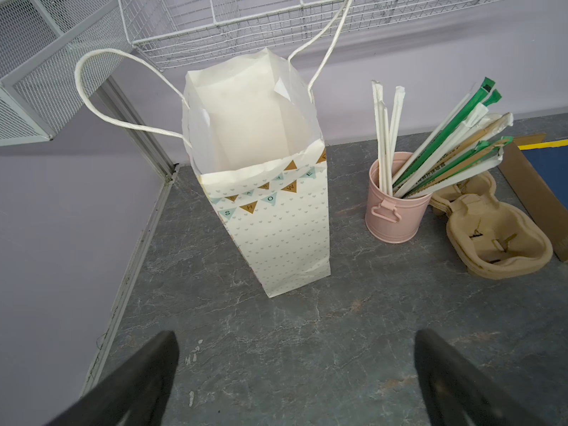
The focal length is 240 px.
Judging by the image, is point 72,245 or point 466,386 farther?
point 72,245

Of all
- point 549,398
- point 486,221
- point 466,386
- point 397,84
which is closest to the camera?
point 466,386

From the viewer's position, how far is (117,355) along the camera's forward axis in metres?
0.408

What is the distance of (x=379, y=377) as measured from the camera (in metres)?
0.319

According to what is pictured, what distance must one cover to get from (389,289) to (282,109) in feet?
1.034

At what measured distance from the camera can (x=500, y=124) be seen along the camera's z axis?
0.848ft

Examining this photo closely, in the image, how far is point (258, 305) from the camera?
406 millimetres

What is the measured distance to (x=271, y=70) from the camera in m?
0.343

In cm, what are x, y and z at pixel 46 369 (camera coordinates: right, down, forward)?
(-37.3, 22.8, 39.0)

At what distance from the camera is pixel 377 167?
387 mm

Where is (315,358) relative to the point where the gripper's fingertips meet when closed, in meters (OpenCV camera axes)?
(0.044, 0.145, 0.252)

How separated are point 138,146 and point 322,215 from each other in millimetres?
552

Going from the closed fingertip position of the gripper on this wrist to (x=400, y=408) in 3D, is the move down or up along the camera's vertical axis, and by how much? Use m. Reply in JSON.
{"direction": "down", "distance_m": 0.178}

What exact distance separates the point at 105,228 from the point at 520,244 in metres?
0.731

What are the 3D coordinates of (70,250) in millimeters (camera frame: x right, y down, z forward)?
(-382, 62, 441)

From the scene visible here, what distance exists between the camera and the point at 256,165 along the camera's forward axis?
7.83 inches

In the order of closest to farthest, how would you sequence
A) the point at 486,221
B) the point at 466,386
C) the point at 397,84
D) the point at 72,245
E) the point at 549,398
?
the point at 466,386, the point at 549,398, the point at 486,221, the point at 72,245, the point at 397,84

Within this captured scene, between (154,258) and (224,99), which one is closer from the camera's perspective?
(224,99)

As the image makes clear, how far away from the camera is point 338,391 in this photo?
320 mm

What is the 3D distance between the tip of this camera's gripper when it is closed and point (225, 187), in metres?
0.144

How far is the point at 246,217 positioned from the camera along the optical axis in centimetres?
25.0

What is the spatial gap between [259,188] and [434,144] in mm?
265

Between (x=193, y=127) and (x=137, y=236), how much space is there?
1.404 feet

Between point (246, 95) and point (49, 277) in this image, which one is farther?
point (49, 277)

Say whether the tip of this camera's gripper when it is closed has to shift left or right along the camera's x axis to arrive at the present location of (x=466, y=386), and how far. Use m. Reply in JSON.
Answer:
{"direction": "right", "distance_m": 0.050}

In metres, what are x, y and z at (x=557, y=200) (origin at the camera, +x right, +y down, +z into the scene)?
(0.404, -0.018, 0.342)

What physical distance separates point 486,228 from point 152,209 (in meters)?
0.719
